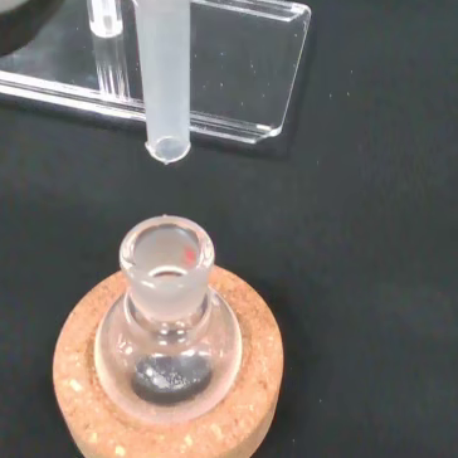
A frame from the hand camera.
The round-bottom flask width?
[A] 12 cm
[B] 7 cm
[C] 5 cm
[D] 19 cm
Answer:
[C] 5 cm
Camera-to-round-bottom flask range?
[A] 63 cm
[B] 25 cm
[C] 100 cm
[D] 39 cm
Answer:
[B] 25 cm
